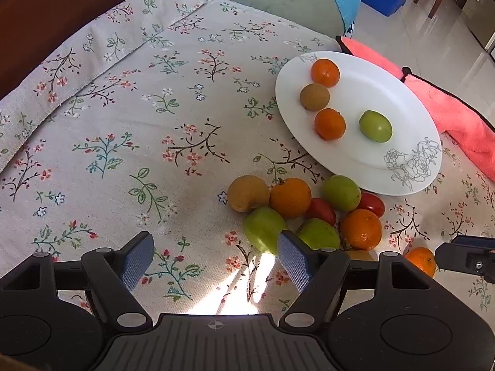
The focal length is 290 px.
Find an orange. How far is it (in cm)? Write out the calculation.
Position in the image: (289, 197)
Edge pixels: (282, 183), (300, 215)
Apparent span = √((300 − 282)² + (215 − 183)²) = 37 px
Actual span ≈ 2.6 cm
Depth = focal length × actual span / apparent span = 290 × 2.6 / 37 = 20.4 cm
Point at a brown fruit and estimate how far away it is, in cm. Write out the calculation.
Position in the image: (249, 192)
Edge pixels: (227, 201), (266, 185)
Apparent span = √((266 − 227)² + (201 − 185)²) = 42 px
Actual span ≈ 3.0 cm
Depth = focal length × actual span / apparent span = 290 × 3.0 / 42 = 20.7 cm
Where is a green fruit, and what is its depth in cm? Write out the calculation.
Position in the image: (264, 223)
Edge pixels: (255, 247), (271, 209)
Apparent span = √((271 − 255)² + (247 − 209)²) = 41 px
Actual span ≈ 2.8 cm
Depth = focal length × actual span / apparent span = 290 × 2.8 / 41 = 19.8 cm
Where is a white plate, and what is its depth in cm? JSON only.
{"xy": [400, 166], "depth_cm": 24.6}
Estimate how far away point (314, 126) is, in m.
0.26
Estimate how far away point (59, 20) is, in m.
0.24
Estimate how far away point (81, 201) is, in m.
0.20
